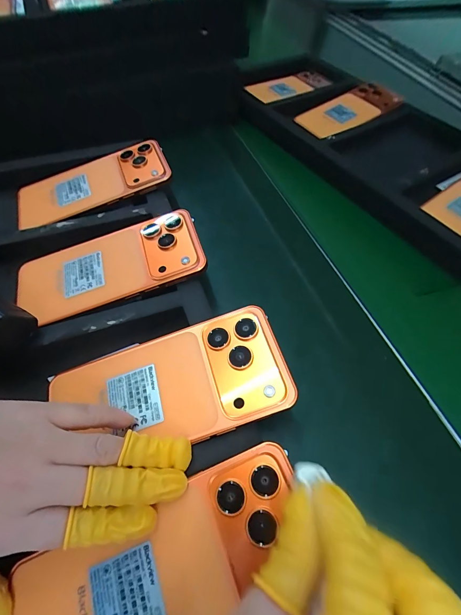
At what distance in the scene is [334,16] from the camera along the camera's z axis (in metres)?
0.672

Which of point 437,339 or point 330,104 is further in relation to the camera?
point 437,339

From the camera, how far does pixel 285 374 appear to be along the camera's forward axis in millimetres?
191

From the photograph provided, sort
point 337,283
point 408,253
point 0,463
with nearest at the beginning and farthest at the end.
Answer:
point 0,463
point 337,283
point 408,253

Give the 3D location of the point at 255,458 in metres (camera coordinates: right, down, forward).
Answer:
(0.014, 0.087, 0.170)

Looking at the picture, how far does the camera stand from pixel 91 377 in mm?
216

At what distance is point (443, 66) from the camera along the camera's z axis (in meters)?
0.582

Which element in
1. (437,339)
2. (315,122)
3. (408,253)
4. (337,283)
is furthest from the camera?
(437,339)

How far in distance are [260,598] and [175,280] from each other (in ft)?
0.645

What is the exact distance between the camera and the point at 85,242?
279mm

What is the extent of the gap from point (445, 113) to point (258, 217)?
1.389 ft

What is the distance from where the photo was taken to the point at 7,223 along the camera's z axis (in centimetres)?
31.9

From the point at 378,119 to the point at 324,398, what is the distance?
425 millimetres

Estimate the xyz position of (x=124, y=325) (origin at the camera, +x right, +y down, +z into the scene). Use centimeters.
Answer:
(-8.2, 1.4, 23.1)

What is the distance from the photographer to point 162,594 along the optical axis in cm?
14.8

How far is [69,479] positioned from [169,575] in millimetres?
71

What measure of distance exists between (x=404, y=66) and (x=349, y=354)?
654mm

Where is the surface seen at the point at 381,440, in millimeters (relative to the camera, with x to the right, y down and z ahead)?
(112, 99, 220)

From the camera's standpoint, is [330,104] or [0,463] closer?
[0,463]

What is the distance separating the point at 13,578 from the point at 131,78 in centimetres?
50.0

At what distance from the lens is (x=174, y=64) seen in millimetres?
388

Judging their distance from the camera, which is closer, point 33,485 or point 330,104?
point 33,485

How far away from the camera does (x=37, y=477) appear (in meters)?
0.142
